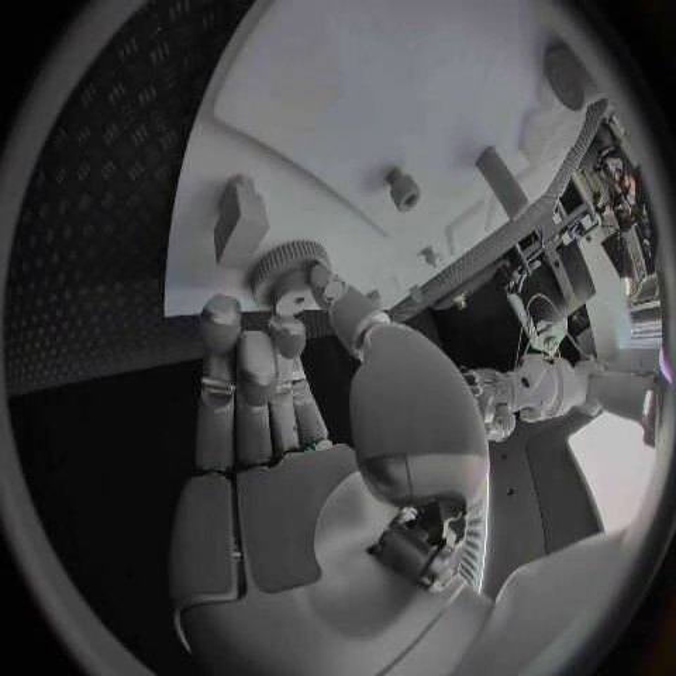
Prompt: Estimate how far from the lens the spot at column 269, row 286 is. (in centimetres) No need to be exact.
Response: Looks like 11 cm.

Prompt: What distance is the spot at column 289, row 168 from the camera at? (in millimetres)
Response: That's 67 mm.

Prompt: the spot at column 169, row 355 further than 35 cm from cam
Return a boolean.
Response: False

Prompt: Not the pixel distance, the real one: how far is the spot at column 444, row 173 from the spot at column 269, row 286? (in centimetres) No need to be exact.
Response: Straight line: 12 cm.

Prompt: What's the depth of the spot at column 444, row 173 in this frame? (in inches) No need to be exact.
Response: Around 3 in.

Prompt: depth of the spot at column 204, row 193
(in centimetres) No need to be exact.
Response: Close to 6 cm.

